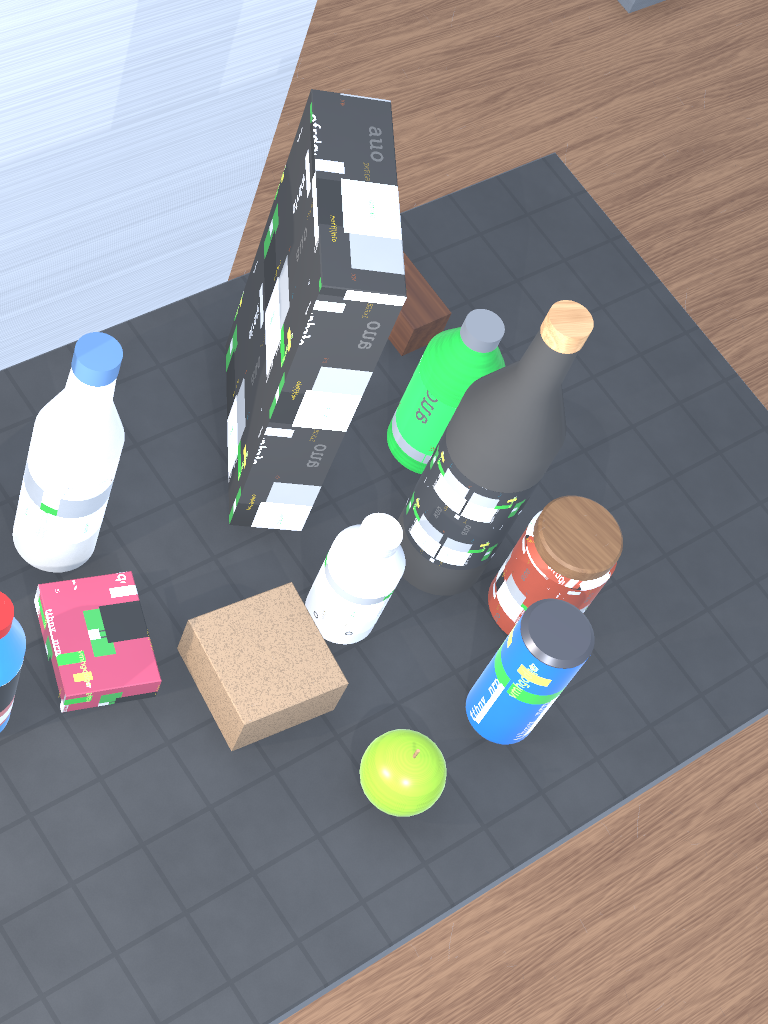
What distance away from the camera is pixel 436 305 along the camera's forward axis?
1538 mm

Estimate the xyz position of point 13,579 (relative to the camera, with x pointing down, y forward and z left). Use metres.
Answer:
(0.048, 1.355, 0.263)

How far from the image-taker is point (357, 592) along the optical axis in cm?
133.4

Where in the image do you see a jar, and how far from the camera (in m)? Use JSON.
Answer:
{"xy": [557, 559], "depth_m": 1.346}

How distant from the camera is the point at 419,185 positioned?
9.629 feet

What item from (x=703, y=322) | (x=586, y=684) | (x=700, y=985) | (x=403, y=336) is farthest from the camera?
(x=703, y=322)

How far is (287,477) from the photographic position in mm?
1372

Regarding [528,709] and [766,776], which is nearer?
[528,709]

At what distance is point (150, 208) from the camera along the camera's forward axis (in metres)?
2.082

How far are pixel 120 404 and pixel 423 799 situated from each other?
0.389 metres

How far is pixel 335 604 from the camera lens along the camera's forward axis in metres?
1.357

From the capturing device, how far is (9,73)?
5.711 feet

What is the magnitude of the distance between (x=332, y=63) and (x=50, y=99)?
1.273 m

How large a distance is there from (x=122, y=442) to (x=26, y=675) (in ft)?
0.597

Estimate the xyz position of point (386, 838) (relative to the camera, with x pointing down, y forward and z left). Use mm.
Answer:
(227, 1328, -2)

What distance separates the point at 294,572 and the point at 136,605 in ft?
0.442

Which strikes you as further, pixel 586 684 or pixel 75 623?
pixel 586 684

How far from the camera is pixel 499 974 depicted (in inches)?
90.77
